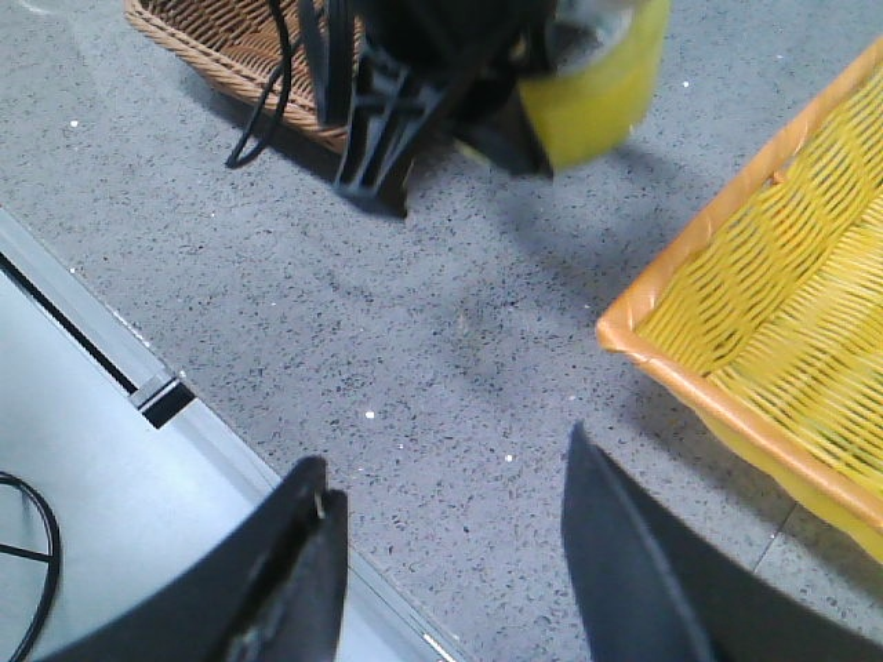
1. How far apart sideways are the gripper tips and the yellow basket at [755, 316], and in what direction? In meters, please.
right by 0.149 m
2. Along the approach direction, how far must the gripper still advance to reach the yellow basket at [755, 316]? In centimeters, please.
roughly 21.3 cm
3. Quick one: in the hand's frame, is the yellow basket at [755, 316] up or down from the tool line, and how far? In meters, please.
down by 0.046 m
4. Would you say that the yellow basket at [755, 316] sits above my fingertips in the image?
yes
